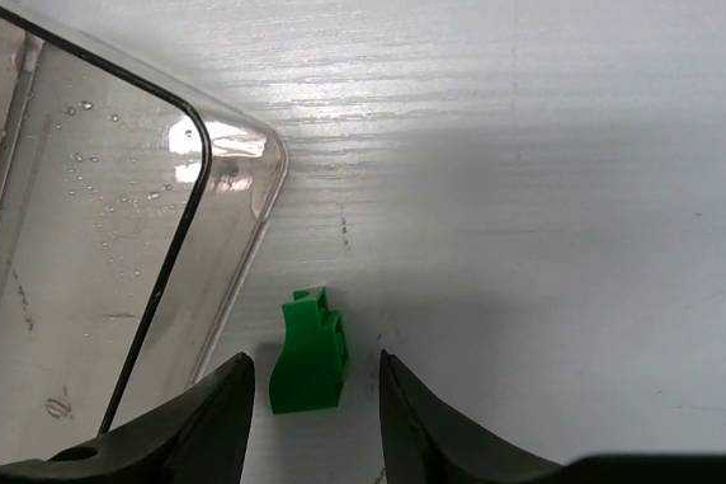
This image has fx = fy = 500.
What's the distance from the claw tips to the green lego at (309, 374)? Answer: approximately 1.3 centimeters
